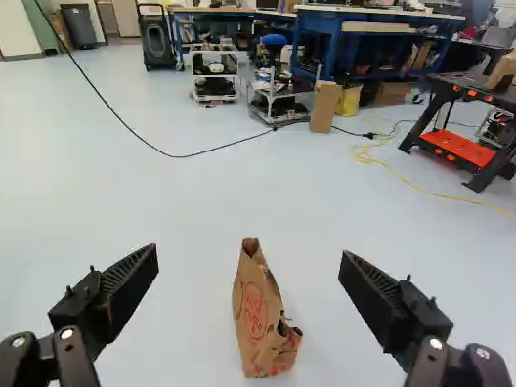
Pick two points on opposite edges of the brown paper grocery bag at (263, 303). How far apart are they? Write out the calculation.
True size ~ 47.1 cm
Endpoints: (251, 238), (276, 375)
Apparent size = sqrt((276 - 251)**2 + (375 - 238)**2) = 139 px
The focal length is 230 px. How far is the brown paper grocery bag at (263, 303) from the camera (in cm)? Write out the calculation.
Depth = focal length * true size / apparent size = 230 * 47.1 / 139 = 77.9 cm
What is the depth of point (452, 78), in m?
1.694
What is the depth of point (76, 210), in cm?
142.0
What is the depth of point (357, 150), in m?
2.094
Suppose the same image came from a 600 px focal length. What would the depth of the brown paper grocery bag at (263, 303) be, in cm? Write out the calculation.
Depth = focal length * true size / apparent size = 600 * 47.1 / 139 = 203.3 cm
